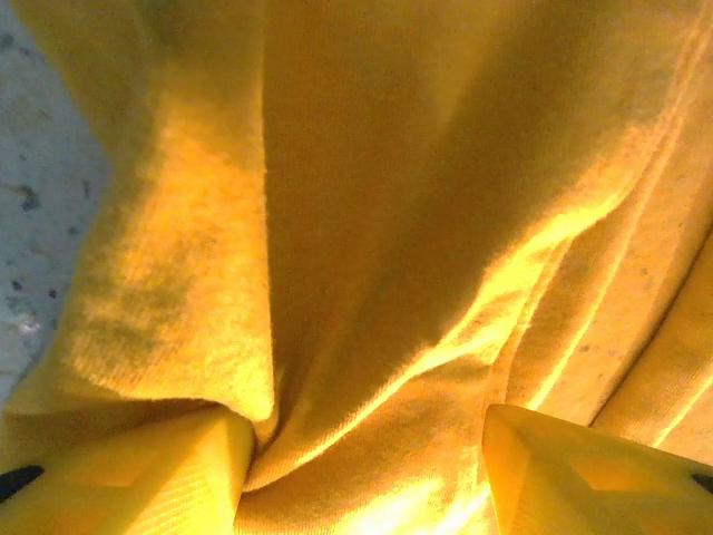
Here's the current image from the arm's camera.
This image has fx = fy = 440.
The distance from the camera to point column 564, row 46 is 75 mm.
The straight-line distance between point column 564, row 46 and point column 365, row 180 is 42 mm.
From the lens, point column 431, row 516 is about 111 mm away.
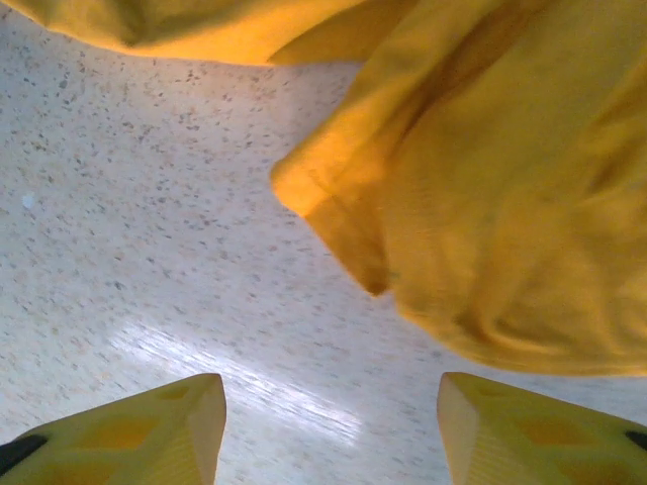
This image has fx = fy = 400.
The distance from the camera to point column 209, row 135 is 217 mm.
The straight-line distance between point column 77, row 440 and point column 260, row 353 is 168 mm.
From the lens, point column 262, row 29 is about 176 mm away.
